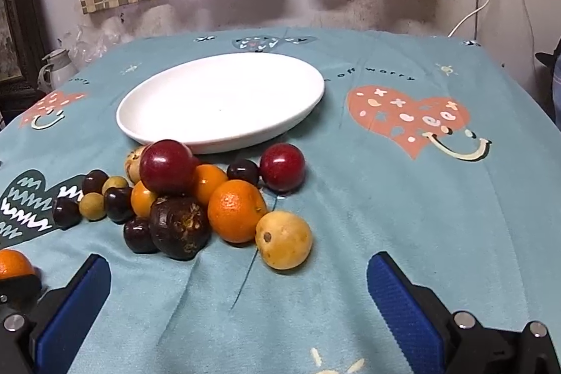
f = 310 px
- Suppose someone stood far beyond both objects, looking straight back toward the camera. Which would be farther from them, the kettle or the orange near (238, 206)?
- the orange
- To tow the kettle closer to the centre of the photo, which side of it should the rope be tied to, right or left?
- right
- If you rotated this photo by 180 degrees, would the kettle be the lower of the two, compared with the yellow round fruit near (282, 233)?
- yes
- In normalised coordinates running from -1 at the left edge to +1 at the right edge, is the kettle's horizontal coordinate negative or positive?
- negative
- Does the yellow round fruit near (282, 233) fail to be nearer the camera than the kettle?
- no
